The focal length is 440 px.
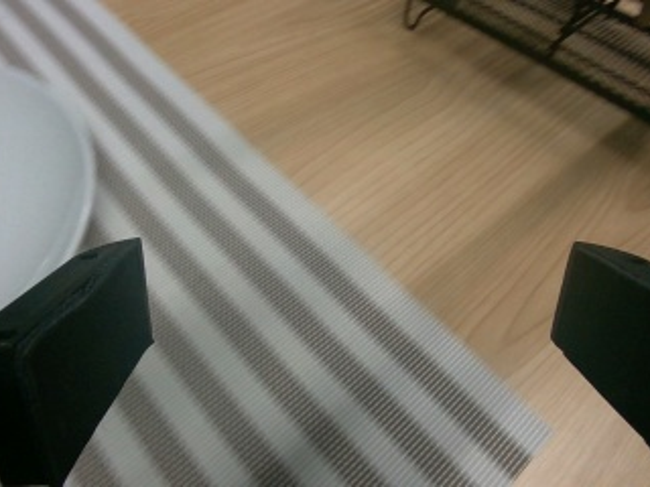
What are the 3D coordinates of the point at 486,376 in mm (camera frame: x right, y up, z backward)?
(64, -53, -176)

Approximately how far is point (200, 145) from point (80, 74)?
0.299 ft

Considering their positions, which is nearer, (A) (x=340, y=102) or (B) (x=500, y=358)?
(B) (x=500, y=358)

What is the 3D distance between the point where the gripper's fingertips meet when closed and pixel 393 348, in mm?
78

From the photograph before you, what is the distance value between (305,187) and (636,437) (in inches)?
6.67

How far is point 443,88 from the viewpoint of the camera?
0.874 feet

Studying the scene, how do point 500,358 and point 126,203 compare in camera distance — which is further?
point 126,203

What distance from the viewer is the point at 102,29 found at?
268 mm

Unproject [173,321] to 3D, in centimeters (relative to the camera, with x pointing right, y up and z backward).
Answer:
(-6.1, -3.2, -17.5)

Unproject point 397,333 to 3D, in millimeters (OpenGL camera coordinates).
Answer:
(29, -37, -182)

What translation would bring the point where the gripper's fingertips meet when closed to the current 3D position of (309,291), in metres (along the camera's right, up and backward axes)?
(-0.013, -0.014, -0.075)

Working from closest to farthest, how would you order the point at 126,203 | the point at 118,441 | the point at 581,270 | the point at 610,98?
1. the point at 581,270
2. the point at 118,441
3. the point at 126,203
4. the point at 610,98

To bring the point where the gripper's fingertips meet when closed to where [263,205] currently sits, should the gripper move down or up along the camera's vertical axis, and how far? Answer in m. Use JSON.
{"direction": "up", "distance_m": 0.024}

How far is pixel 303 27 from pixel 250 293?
0.631ft

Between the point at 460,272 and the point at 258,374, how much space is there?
99mm

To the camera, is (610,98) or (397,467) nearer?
(397,467)

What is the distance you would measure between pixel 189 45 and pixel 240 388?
211 mm

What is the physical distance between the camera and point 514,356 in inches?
7.15

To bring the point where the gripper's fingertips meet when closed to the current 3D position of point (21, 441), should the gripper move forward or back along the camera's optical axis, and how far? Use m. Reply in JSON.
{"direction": "back", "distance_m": 0.057}

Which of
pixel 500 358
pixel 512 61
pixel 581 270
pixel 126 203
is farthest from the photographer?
pixel 512 61

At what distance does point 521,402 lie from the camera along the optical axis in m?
0.172

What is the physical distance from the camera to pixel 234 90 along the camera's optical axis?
0.249 m

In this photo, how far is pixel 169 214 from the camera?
20.1 cm

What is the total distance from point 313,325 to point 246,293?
0.103 ft

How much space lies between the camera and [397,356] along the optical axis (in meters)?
0.177

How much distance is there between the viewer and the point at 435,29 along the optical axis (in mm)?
297

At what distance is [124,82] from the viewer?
245 mm
